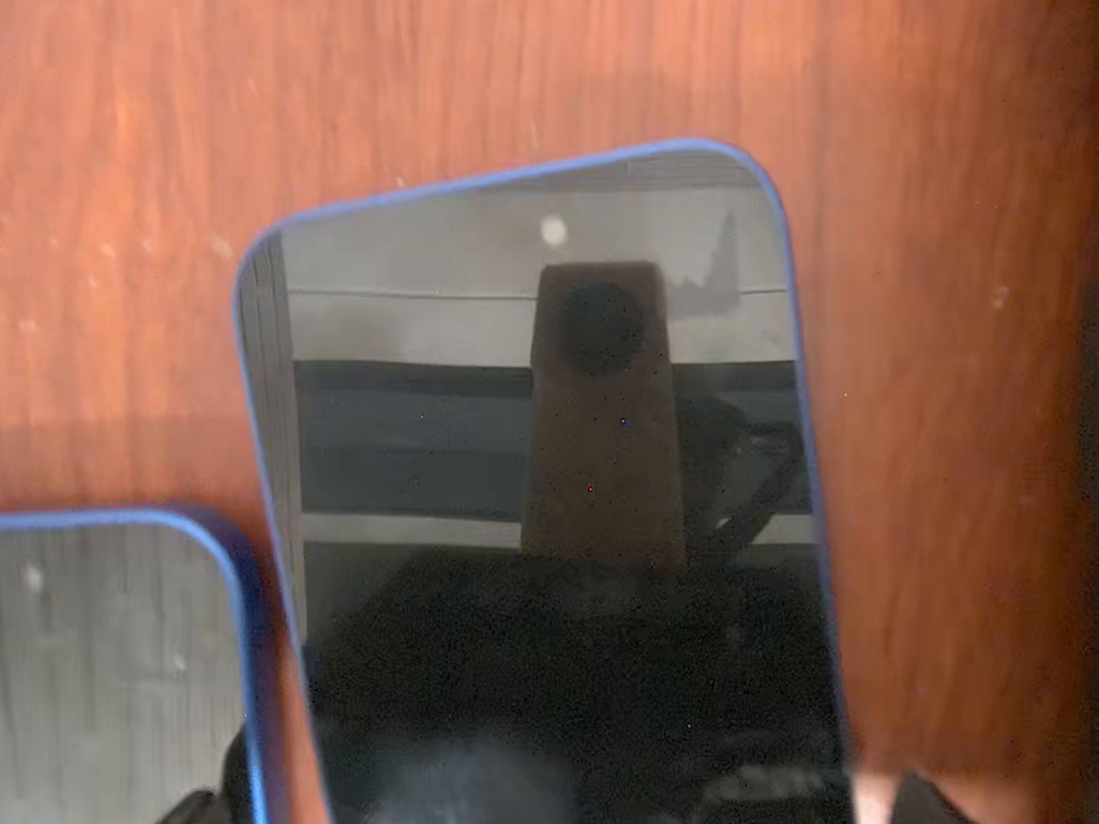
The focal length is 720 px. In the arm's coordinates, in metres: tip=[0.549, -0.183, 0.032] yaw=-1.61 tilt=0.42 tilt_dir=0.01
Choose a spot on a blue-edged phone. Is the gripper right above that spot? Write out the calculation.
Blue-edged phone: pixel (5, 689)
Spot straight below the gripper: (568, 756)
Error right in the image ≈ -0.086 m
Error up in the image ≈ 0.009 m
Image right, in the arm's axes = (cos(yaw), sin(yaw)) = (cos(-1.61), sin(-1.61)) = (-0.039, -0.999)
Image up, in the arm's axes = (-sin(yaw), cos(yaw)) = (0.999, -0.039)
Move = error right × image right + error up × image up = -0.086 × (-0.039, -0.999) + 0.009 × (0.999, -0.039) = (0.012, 0.086) m
Goal = tip + move = (0.549, -0.183) + (0.012, 0.086) = (0.561, -0.097) m
Distance to move = √(0.012² + 0.086²) = 0.087 m
Lined up (within 0.02 m)? 0.087 ≥ 0.02, so no
